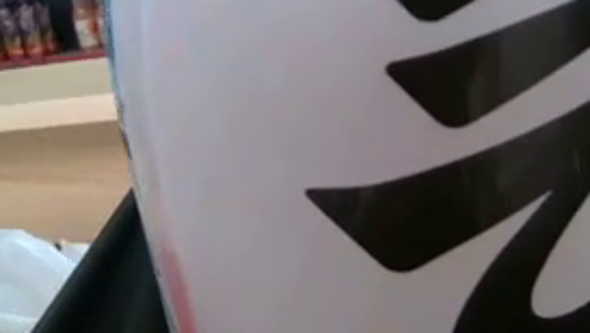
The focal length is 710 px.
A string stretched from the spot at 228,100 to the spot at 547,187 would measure 3cm.
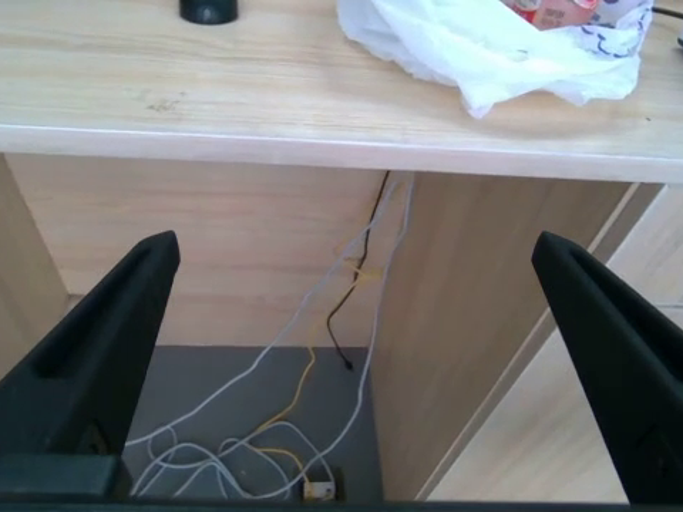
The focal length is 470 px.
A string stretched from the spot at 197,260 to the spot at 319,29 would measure 72cm.
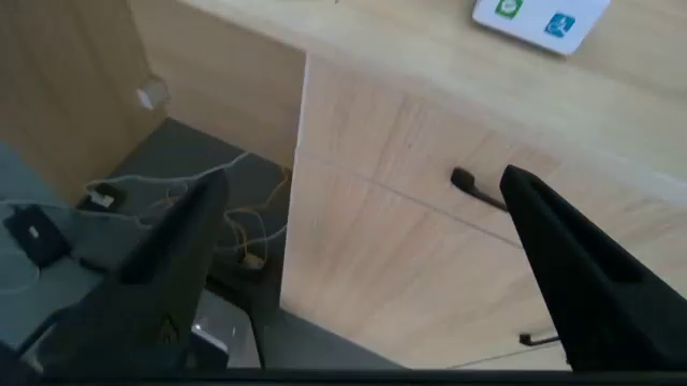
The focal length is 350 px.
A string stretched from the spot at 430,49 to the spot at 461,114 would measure 6cm.
